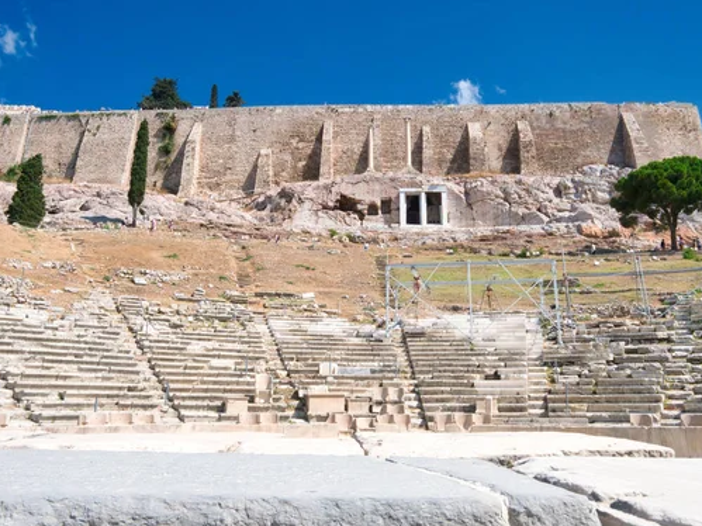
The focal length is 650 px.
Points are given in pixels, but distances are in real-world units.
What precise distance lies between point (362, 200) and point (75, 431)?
32.9 m

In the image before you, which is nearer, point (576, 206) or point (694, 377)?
point (694, 377)

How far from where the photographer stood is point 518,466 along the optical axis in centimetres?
266

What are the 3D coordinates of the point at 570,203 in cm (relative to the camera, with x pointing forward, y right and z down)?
(3940, 1346, -367)

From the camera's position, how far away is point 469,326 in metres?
17.9

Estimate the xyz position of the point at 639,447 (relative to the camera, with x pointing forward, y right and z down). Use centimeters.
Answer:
(416, 187, 120)

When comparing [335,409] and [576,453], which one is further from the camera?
[335,409]

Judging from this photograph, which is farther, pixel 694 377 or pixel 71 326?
pixel 71 326

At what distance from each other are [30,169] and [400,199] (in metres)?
20.4

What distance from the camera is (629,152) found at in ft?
149

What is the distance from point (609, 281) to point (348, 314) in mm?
10883

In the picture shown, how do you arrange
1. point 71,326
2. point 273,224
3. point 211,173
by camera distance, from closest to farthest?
point 71,326
point 273,224
point 211,173

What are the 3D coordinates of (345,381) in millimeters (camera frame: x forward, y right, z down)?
(13846, -117, 2536)

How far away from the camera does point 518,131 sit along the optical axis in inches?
1847

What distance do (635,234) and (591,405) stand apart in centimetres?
2784

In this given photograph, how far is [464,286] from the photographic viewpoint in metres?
25.7

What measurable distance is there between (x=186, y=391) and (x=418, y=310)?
10829mm

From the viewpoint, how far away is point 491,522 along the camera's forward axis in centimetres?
148

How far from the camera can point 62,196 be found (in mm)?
40054

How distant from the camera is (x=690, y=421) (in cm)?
979

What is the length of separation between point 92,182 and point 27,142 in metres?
7.79

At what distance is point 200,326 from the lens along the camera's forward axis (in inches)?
697

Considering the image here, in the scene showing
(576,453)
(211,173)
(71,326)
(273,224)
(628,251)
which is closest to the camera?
(576,453)
